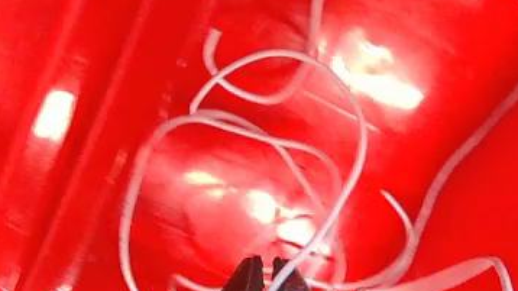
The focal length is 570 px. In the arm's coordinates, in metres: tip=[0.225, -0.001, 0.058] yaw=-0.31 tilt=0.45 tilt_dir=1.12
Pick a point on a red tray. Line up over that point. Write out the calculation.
Red tray: at (13, 6)
Where the gripper would land: (259, 199)
Offset right in the image ≈ -0.070 m
Offset up in the image ≈ 0.062 m
Image right, in the arm's axes = (cos(yaw), sin(yaw)) = (cos(-0.31), sin(-0.31)) = (0.952, -0.305)
Image up, in the arm's axes = (-sin(yaw), cos(yaw)) = (0.305, 0.952)
Move = offset right × image right + offset up × image up = -0.070 × (0.952, -0.305) + 0.062 × (0.305, 0.952) = (-0.048, 0.080) m
Goal = tip + move = (0.225, -0.001) + (-0.048, 0.080) = (0.177, 0.079) m
Length of the move = √((-0.048)² + 0.080²) = 0.093 m
Lined up before the move (within 0.02 m)? 0.093 ≥ 0.02, so no
